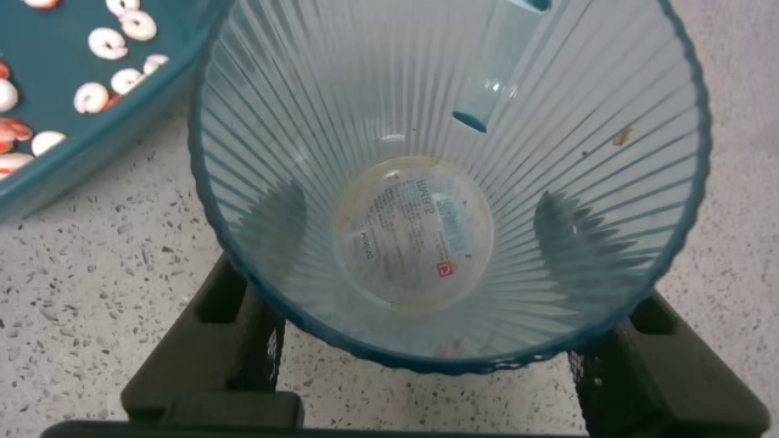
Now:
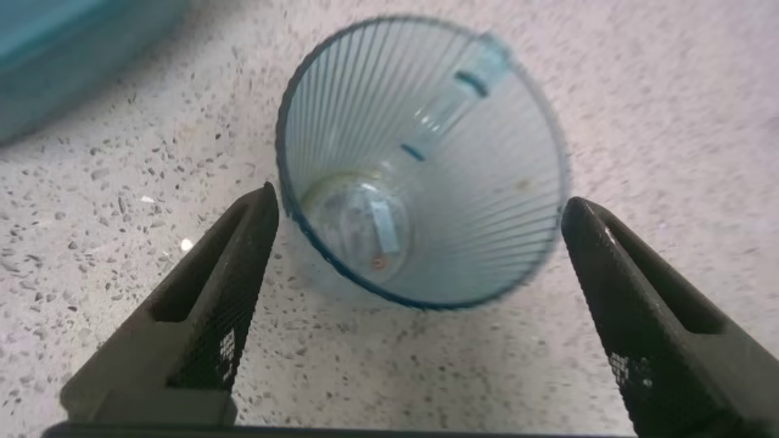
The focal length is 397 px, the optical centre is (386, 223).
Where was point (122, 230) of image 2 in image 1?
[146, 279]
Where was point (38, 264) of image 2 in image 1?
[74, 313]
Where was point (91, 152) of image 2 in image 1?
[117, 209]
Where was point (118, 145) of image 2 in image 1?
[140, 201]
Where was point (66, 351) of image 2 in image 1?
[101, 389]
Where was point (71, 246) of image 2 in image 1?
[102, 295]
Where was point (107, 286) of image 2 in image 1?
[135, 330]
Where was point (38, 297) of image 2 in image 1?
[75, 343]
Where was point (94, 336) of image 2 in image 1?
[125, 375]
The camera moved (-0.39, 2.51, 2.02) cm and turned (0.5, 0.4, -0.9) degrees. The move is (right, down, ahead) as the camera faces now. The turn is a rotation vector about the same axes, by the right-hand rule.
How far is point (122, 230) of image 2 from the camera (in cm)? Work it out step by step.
Same point in image 1: (146, 279)
Lens distortion: small
Without the rotation = (146, 279) rotated by (-0.5, -0.4, 0.9) degrees = (141, 279)
Disparity in y = 279 - 230 = 49 px
Pixels from centre = 279 - 223 = 56 px
Depth = (focal length × move down - pixels from centre × move ahead) / disparity = (397 × 2.51 - 56 × 2.02) / 49 = (996.47 - 113.12) / 49 = 883.35 / 49 = 18.0 cm
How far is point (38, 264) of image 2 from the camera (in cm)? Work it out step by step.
Same point in image 1: (74, 313)
Lens distortion: small
Without the rotation = (74, 313) rotated by (-0.5, -0.4, 0.9) degrees = (67, 312)
Disparity in y = 312 - 264 = 48 px
Pixels from centre = 312 - 223 = 89 px
Depth = (focal length × move down - pixels from centre × move ahead) / disparity = (397 × 2.51 - 89 × 2.02) / 48 = (996.47 - 179.78) / 48 = 816.69 / 48 = 17.0 cm
